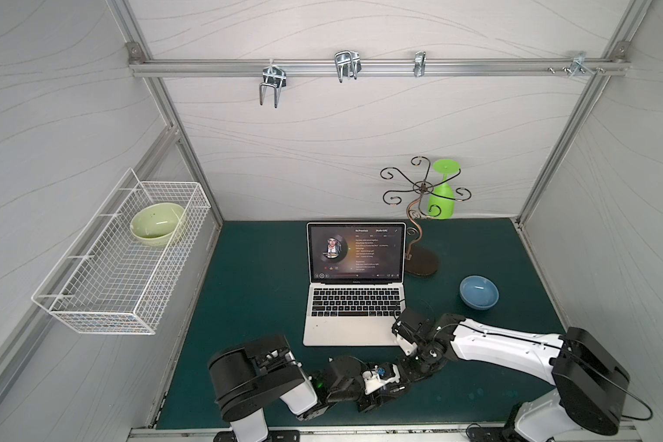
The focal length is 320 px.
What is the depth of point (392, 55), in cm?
82.8
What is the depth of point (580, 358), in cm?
49.8
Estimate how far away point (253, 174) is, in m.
1.112
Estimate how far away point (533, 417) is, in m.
0.590
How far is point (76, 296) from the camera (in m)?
0.596
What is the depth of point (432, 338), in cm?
61.9
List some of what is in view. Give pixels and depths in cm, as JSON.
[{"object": "small metal hook", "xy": [419, 68], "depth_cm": 79.5}, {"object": "metal hook", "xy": [580, 56], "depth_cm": 78.0}, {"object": "green plastic goblet", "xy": [441, 202], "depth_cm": 97.6}, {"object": "green bowl", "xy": [153, 224], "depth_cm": 74.6}, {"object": "aluminium top rail", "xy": [137, 66], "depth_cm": 78.0}, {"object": "dark metal cup stand", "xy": [423, 262], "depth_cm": 109.9}]
